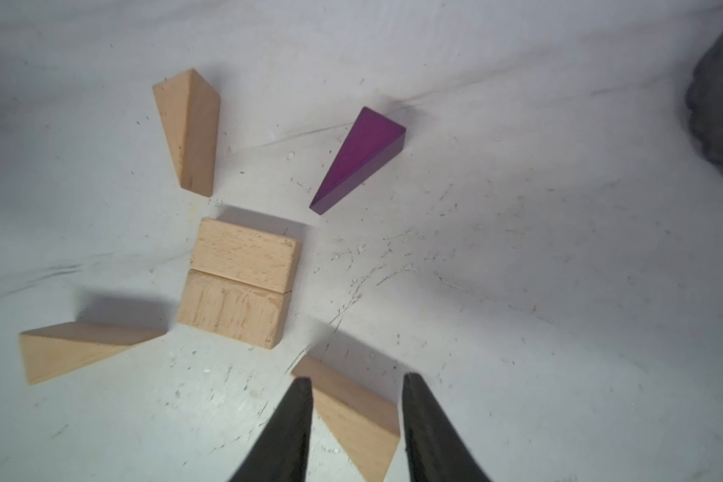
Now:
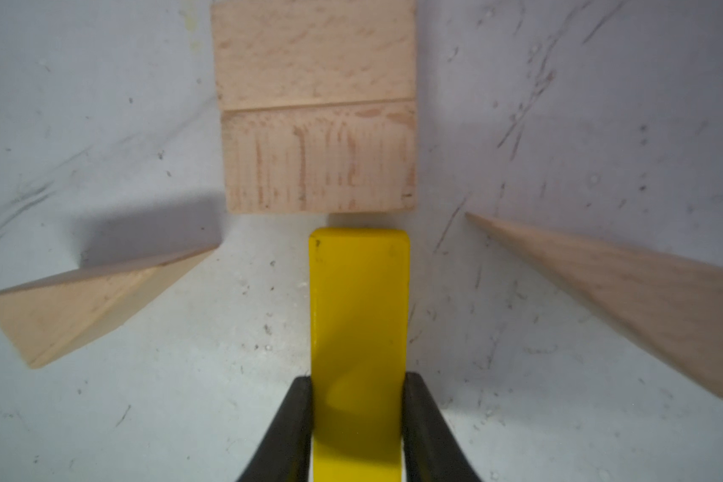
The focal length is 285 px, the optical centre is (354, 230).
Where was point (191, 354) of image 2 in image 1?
[124, 397]
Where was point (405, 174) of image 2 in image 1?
[270, 329]
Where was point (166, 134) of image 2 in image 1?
[158, 261]
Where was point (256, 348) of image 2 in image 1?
[166, 404]
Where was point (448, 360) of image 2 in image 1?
hidden
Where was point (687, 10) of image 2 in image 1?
[423, 285]
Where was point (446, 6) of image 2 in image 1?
[318, 246]
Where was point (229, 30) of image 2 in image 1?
[205, 233]
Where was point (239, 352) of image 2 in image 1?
[155, 404]
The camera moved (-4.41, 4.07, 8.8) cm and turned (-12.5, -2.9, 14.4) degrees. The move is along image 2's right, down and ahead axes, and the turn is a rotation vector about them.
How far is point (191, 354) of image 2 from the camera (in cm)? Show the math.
In image 1: (124, 397)
Lens distortion: small, but non-square pixels can throw off triangulation
Depth by eye ~ 11.5 cm
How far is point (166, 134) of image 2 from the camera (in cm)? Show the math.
In image 1: (158, 261)
Lens distortion: small
Corrected for the turn = (158, 261) rotated by (12.5, 2.9, -14.4) degrees = (187, 243)
Parallax in y = 243 - 134 = 109 px
Pixels from centre = 243 - 230 = 13 px
Depth = (focal length * move down - pixels from centre * move ahead) / parallax = (285 * 4.07 - 13 * 8.8) / 109 = (1159.95 - 114.4) / 109 = 1045.55 / 109 = 9.6 cm
